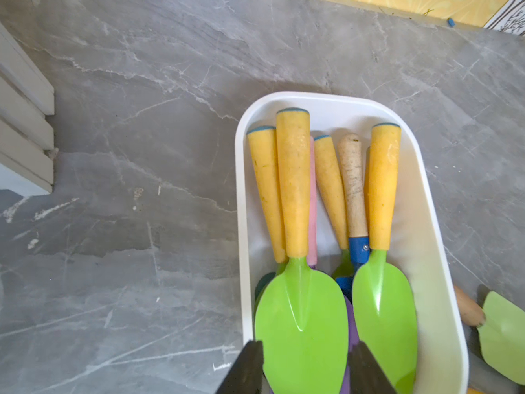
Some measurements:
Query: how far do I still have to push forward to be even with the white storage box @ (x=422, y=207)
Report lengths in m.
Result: That'd be 0.146 meters.
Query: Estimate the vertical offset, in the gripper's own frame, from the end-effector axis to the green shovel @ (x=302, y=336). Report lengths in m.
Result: The gripper should go 0.083 meters down.
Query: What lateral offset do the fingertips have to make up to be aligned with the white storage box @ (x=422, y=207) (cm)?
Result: 10.9 centimeters right, more or less.
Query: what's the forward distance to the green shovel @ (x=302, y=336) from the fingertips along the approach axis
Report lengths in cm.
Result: The green shovel @ (x=302, y=336): 7.3 centimeters.
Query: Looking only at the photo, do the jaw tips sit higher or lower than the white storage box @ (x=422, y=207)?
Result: The jaw tips are lower in the photo.
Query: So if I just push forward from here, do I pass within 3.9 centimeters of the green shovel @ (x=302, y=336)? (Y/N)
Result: N
